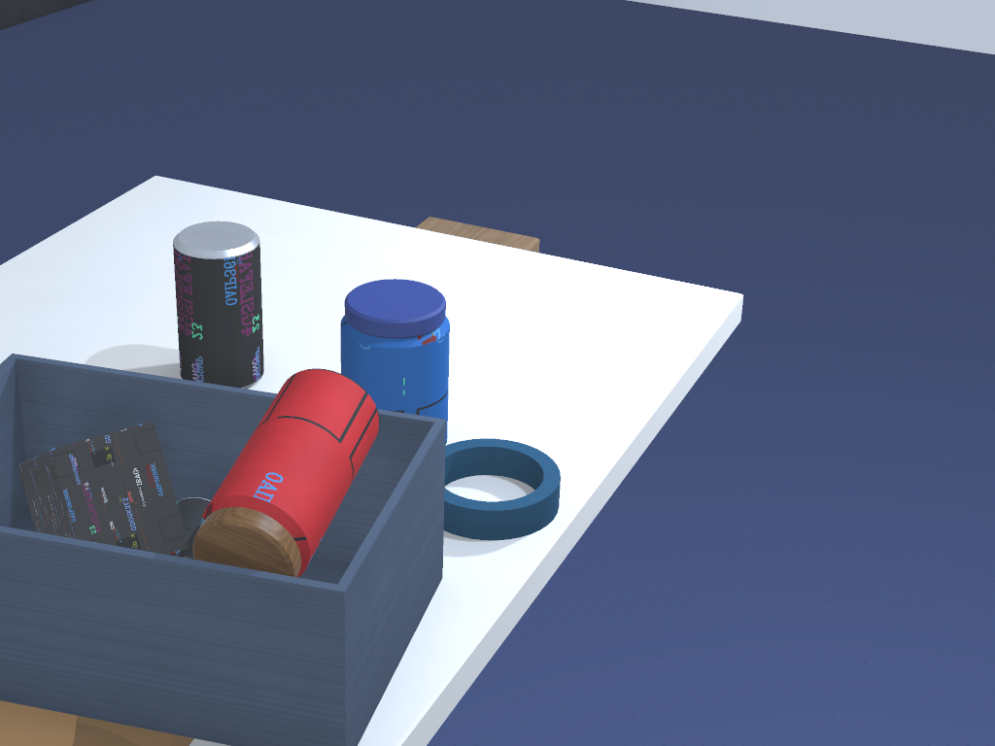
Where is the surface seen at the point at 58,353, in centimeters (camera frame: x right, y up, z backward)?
(-35.7, 1.6, -145.7)

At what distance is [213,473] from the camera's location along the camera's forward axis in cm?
118.7

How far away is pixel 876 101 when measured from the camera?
472.8 cm

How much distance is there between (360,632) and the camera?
1.000m

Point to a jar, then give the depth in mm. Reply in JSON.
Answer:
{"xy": [398, 346], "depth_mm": 1260}

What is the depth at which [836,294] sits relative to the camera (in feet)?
11.910

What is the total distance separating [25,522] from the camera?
1.224 m

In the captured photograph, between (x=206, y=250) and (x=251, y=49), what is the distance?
3.727 m

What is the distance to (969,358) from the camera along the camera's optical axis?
3391 millimetres

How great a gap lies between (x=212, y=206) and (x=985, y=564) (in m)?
1.518

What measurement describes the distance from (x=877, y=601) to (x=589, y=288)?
123.7cm

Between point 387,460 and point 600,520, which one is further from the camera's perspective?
point 600,520

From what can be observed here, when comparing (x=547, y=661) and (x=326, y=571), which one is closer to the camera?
(x=326, y=571)

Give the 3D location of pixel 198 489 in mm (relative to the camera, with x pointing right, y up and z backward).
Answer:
(-200, -78, -1196)

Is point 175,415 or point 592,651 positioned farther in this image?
point 592,651

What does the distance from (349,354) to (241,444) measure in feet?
0.455

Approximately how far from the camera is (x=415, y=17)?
207.71 inches

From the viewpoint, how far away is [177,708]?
102.5 centimetres
